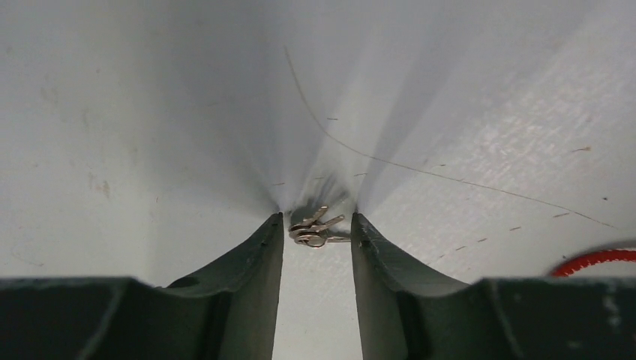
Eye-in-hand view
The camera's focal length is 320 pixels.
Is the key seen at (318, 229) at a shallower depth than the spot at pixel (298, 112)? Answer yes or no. no
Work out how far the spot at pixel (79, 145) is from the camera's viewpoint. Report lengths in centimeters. 12.9 centimeters
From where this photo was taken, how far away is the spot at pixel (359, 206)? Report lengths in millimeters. 146 millimeters
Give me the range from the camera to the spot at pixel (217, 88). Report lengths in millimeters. 110 millimeters
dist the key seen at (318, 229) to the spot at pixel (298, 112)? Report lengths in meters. 0.063 meters
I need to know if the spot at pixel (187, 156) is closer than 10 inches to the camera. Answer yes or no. yes
